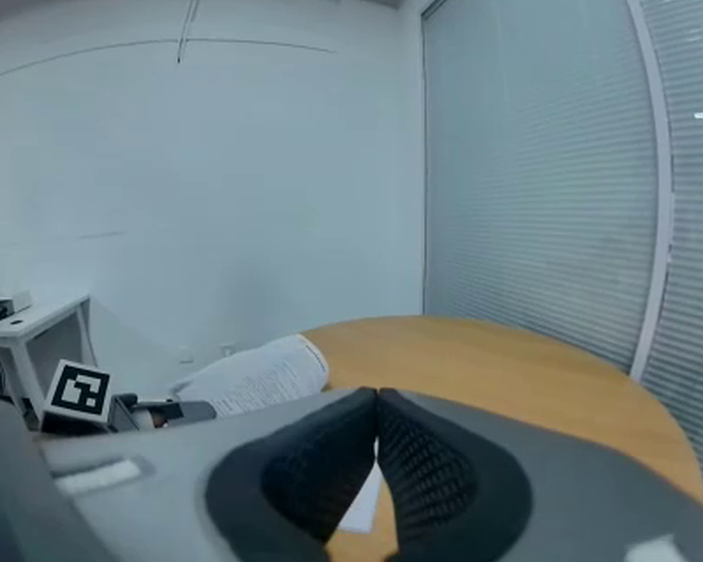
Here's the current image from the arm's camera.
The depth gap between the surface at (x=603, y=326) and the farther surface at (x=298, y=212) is 89 centimeters.
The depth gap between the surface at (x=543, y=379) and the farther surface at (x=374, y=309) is 120 centimeters.
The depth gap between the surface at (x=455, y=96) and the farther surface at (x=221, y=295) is 37 centimeters.
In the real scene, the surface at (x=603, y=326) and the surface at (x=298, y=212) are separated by 147 centimeters, point to point.
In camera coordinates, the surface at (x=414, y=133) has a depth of 139 centimeters.
